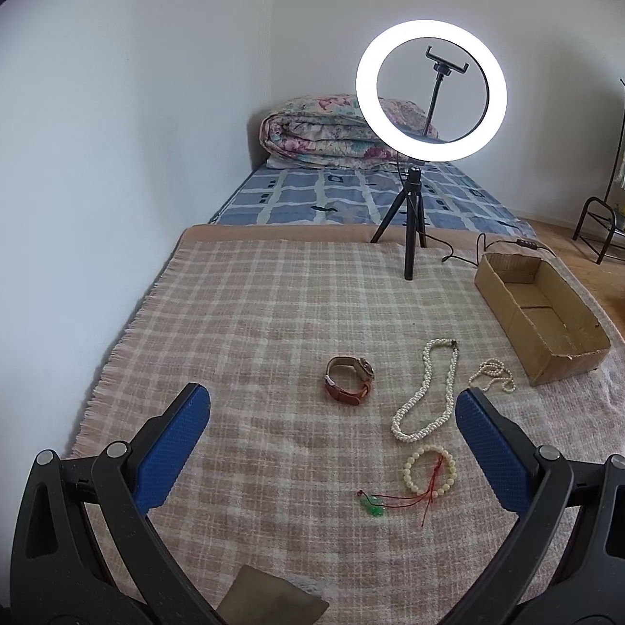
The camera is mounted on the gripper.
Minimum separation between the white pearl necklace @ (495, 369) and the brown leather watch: 5.4 in
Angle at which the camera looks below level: 43°
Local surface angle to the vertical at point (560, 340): 82°
